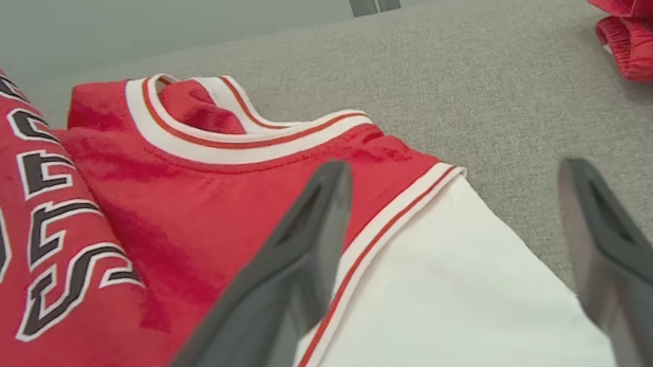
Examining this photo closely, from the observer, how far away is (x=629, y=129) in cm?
24.6

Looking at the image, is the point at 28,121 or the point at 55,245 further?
the point at 28,121

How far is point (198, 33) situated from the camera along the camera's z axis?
83.0cm

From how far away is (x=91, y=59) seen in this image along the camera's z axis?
882 mm

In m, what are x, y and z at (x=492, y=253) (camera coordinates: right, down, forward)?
(0.072, 0.031, 0.221)

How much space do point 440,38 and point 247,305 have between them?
0.34 meters

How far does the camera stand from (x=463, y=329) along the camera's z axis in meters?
0.20

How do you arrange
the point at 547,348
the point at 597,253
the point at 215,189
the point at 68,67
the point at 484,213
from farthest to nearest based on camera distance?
the point at 68,67, the point at 215,189, the point at 484,213, the point at 547,348, the point at 597,253

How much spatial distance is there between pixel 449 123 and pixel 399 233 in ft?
0.28

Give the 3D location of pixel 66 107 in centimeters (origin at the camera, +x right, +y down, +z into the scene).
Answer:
(-20.8, -6.3, 46.7)

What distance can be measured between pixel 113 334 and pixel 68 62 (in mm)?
776

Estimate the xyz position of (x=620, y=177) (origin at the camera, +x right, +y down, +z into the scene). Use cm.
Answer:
(13.8, -0.2, 22.6)

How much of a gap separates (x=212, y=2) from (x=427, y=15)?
459mm

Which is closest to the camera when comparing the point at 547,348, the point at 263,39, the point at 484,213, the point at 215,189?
the point at 547,348

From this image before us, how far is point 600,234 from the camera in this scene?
8.0cm

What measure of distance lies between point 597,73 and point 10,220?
31.6 cm

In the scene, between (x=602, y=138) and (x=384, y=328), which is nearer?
(x=384, y=328)

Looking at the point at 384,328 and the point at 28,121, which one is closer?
the point at 384,328

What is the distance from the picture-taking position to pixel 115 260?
0.798 feet

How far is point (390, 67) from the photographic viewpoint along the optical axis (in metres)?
0.36

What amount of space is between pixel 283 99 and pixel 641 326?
12.54 inches

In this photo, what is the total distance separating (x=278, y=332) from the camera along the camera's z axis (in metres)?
0.08

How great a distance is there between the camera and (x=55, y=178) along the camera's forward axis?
26.8 cm
